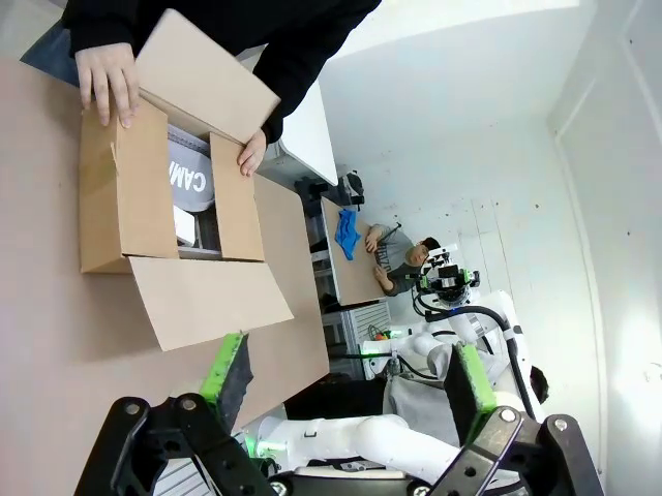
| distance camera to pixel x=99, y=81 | 37.1 cm |
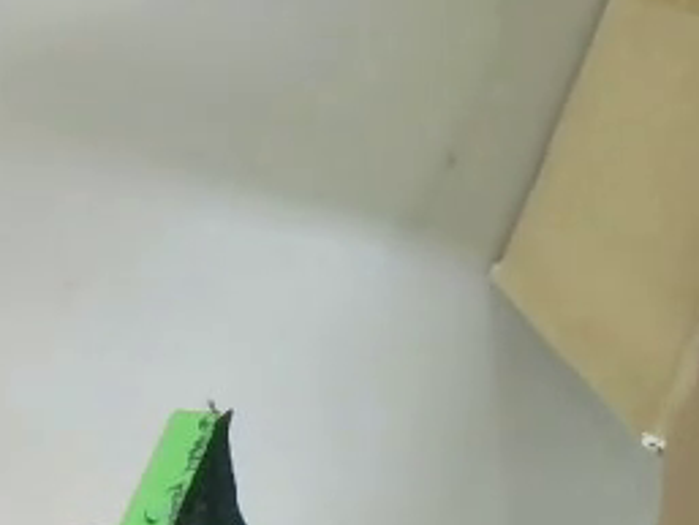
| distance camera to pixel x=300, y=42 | 26.6 cm |
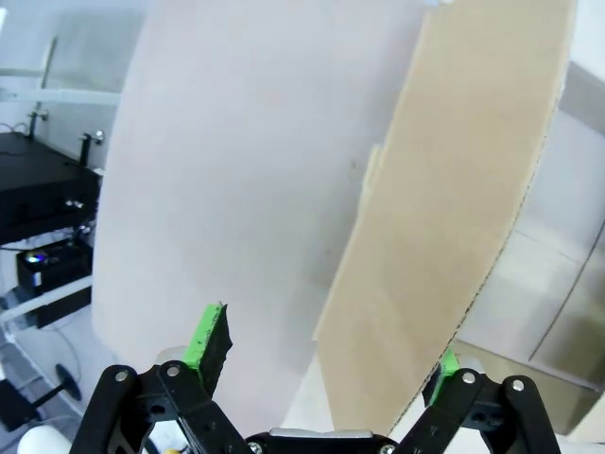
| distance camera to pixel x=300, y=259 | 34.6 cm |
